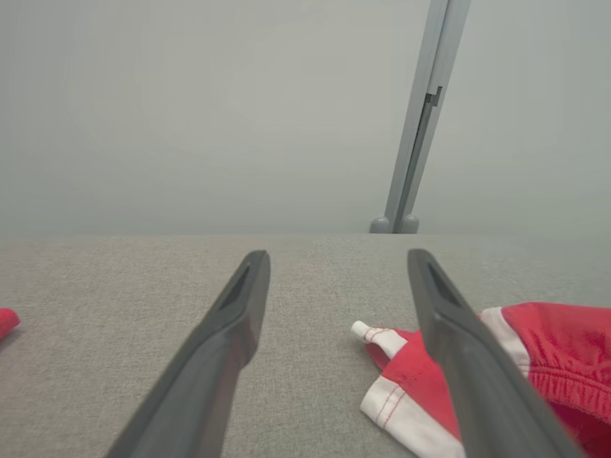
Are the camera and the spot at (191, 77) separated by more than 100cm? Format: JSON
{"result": false}
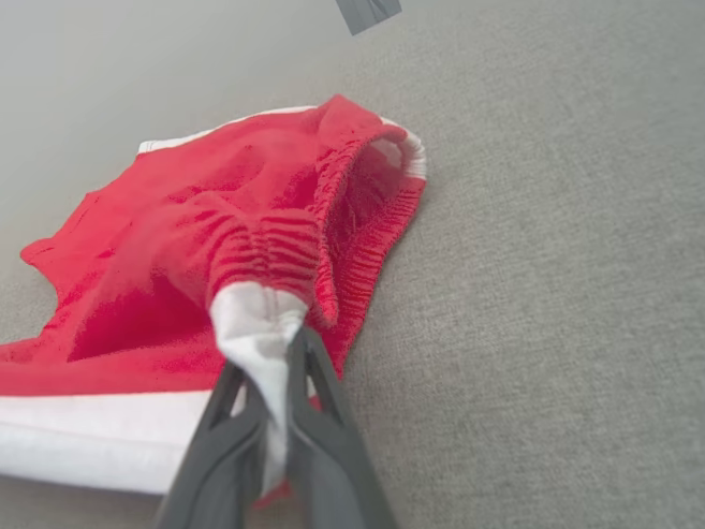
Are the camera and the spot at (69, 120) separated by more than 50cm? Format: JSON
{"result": true}
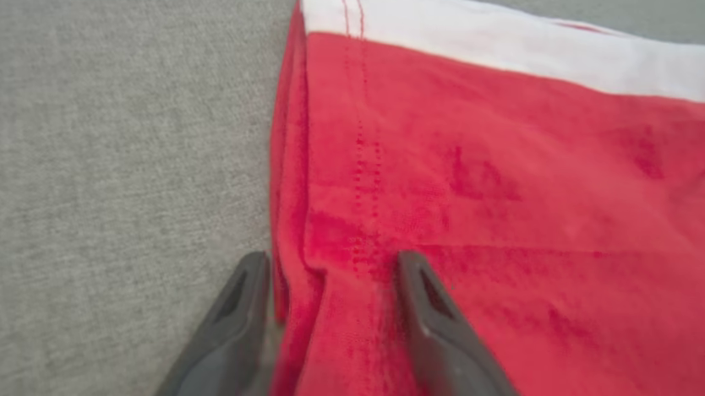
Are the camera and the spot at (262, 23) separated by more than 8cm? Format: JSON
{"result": true}
